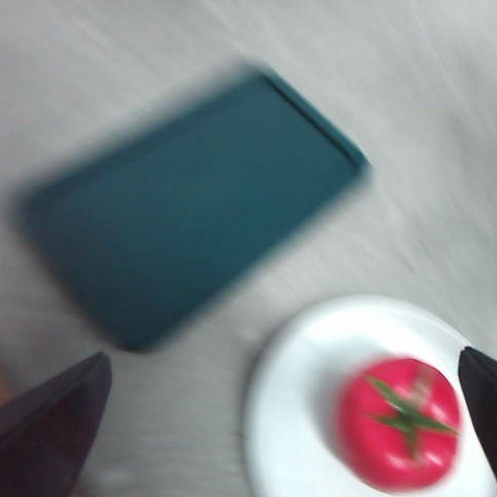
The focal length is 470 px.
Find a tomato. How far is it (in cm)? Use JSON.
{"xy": [397, 417], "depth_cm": 27.9}
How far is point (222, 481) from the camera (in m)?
0.30
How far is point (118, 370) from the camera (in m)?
0.33
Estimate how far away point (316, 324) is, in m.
0.35
